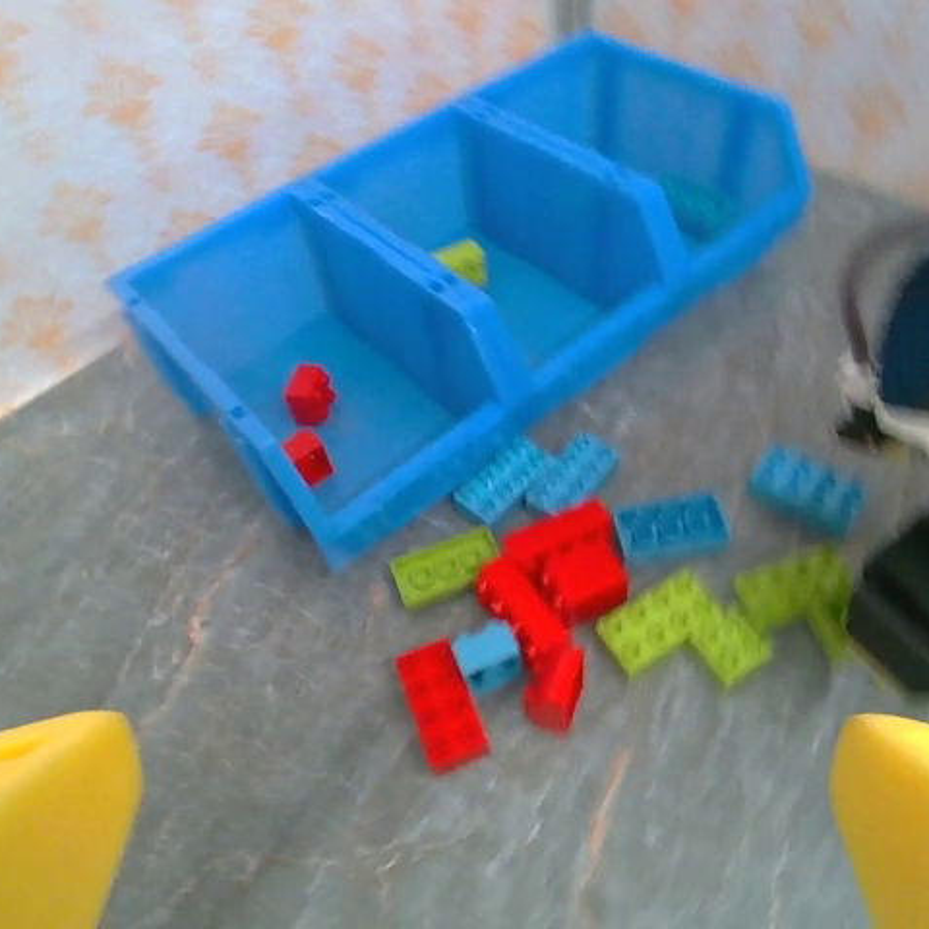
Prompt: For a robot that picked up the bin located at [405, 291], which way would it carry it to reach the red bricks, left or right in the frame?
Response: right

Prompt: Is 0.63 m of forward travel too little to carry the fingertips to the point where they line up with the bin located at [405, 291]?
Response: Nope.

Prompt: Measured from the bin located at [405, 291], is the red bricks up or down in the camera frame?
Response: down

